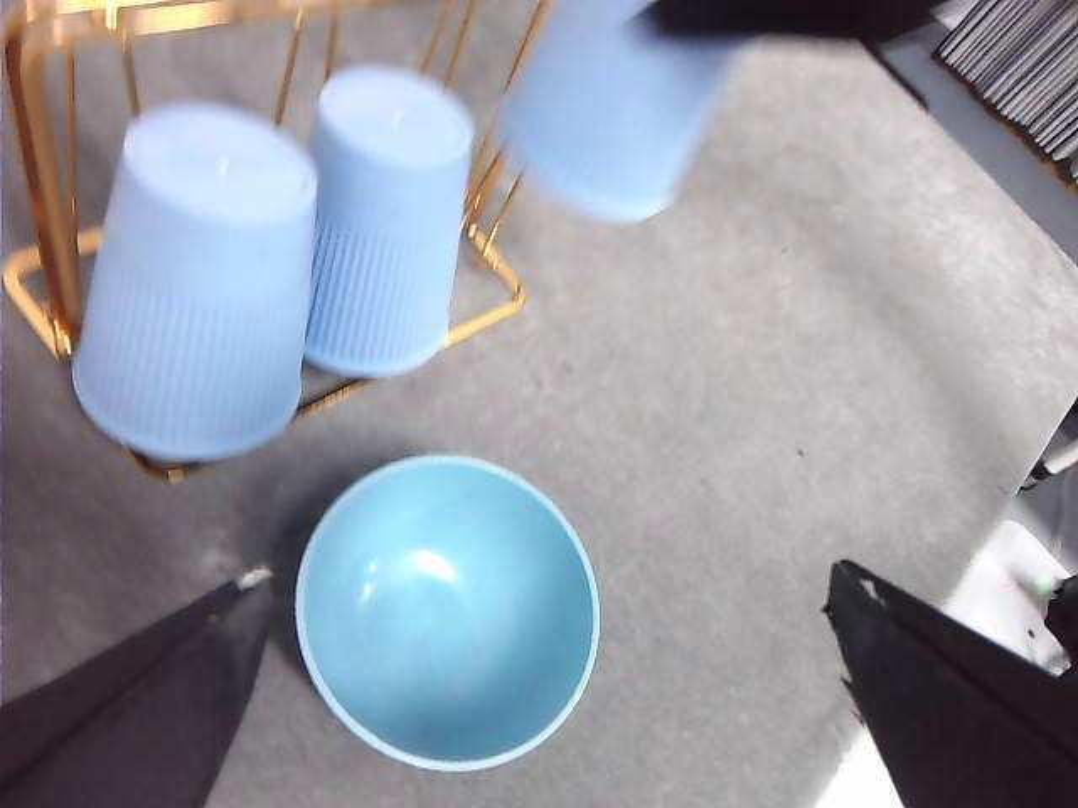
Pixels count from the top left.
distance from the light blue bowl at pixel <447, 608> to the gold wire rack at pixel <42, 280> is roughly 9.4 in
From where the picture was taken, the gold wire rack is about 13.8 in away.
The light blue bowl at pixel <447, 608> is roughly 4.6 in across.
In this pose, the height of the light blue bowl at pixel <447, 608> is 2.2 in.
